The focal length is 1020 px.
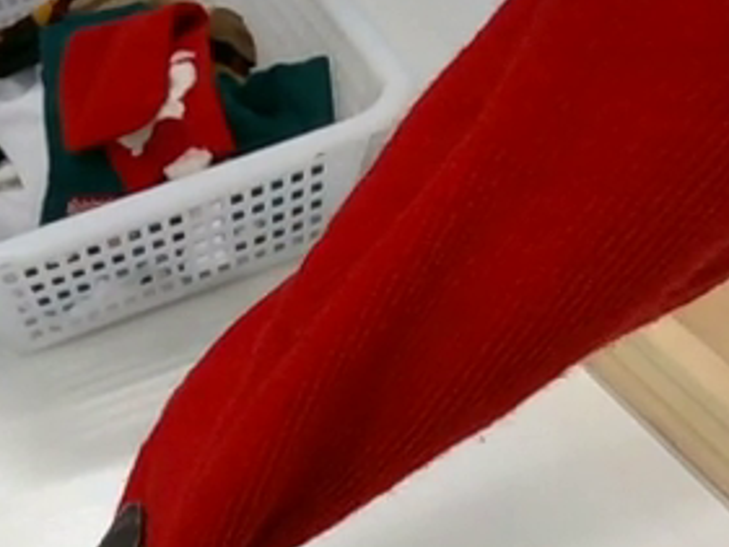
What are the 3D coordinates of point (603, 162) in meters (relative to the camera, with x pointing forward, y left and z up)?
(0.096, -0.020, 0.009)

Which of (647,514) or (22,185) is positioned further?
(22,185)

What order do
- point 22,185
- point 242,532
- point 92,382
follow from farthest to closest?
point 22,185 > point 92,382 > point 242,532

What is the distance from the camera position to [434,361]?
9.6 cm

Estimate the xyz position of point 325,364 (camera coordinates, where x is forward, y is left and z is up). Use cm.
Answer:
(9.4, 0.4, -0.8)

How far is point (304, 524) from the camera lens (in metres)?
0.10

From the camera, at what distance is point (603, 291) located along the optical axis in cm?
9.7

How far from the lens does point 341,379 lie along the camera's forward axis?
0.09m

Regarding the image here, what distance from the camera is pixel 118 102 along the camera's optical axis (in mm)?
564

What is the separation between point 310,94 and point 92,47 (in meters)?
0.14

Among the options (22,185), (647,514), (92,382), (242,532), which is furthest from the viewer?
(22,185)

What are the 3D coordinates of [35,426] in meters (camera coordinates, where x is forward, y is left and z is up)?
(0.490, 0.165, -0.076)

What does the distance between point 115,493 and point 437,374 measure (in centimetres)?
39.3

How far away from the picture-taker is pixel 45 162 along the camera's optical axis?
600 millimetres

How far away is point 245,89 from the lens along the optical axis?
1.858ft

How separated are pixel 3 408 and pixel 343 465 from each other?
0.45 meters

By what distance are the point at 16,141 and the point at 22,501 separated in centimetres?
24.8

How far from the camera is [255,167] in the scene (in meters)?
0.46

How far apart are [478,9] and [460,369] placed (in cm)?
65.6

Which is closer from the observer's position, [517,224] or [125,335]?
[517,224]

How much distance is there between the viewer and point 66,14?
2.225ft

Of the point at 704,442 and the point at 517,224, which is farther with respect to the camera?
the point at 704,442

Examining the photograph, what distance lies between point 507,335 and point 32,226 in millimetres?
510
